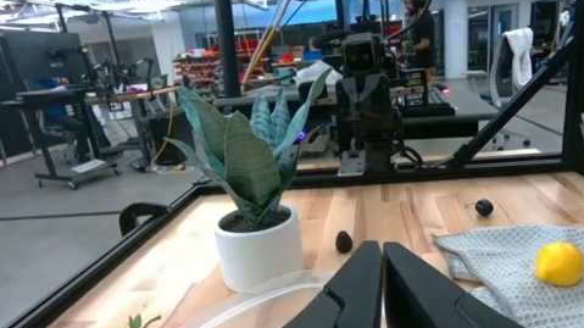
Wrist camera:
### To shift the view from the lemon toward the potted plant, should the camera pan left or right?
left

### If this photo were turned upside down, would the lemon show up to the left or right of the potted plant?
left

